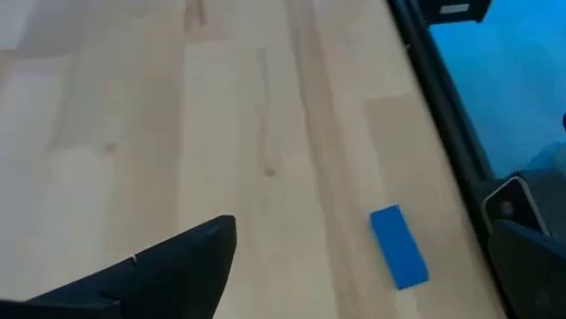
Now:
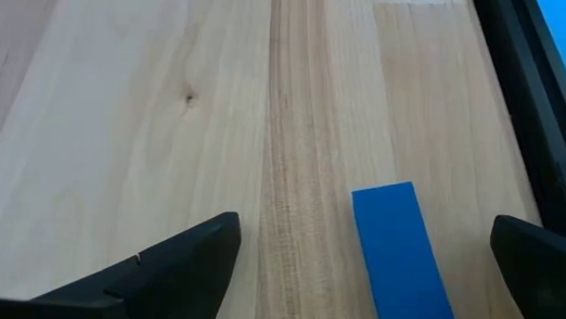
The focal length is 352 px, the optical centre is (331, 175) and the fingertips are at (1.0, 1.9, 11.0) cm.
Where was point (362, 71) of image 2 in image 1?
[362, 144]
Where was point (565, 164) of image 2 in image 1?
[474, 185]
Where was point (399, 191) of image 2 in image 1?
[392, 209]
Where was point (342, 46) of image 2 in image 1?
[348, 130]
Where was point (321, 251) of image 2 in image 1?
[359, 246]
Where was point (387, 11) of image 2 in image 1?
[370, 104]
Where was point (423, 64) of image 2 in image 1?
[396, 135]
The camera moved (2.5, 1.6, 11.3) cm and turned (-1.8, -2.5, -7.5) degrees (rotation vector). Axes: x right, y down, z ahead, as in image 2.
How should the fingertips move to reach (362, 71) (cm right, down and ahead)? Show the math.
In image 1: (362, 144)
Lens distortion: small
With the camera's turn undone = (362, 144) rotated by (1.8, 2.5, 7.5) degrees = (382, 138)
Shift in y = 138 - 71 = 67 px
Pixels from centre = 138 - 175 = -37 px
Depth = (focal length * move down - pixels from centre * move ahead) / shift = (352 * 1.6 - (-37) * 11.3) / 67 = (563.2 - (-418.1)) / 67 = 981.3 / 67 = 14.6 cm
Right of the camera = (x - centre x) * depth / focal length = (362 - 331) * 14.6 / 352 = 1.3 cm
Down from the camera = (y - centre y) * depth / focal length = (71 - 175) * 14.6 / 352 = -4.3 cm
Offset = (right, down, depth) - fingertips = (1.3, -4.3, 14.6) - (1.0, 1.9, 11.0) = (0.3, -6.2, 3.6) cm
Between the fingers? no
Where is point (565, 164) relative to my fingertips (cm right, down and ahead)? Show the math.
In image 1: (474, 185)
Lens distortion: small
With the camera's turn undone = (474, 185) rotated by (1.8, 2.5, 7.5) degrees = (490, 194)
Shift in x = 490 - 565 = -75 px
Pixels from centre = 490 - 331 = 159 px
Depth = (focal length * move right - pixels from centre * move ahead) / shift = (352 * 2.5 - 159 * 11.3) / (-75) = (880 - 1796.7) / (-75) = -916.7 / (-75) = 12.2 cm
Right of the camera = (x - centre x) * depth / focal length = (565 - 331) * 12.2 / 352 = 8.1 cm
Down from the camera = (y - centre y) * depth / focal length = (164 - 175) * 12.2 / 352 = -0.4 cm
Offset = (right, down, depth) - fingertips = (8.1, -0.4, 12.2) - (1.0, 1.9, 11.0) = (7.1, -2.3, 1.2) cm
Between the fingers? no
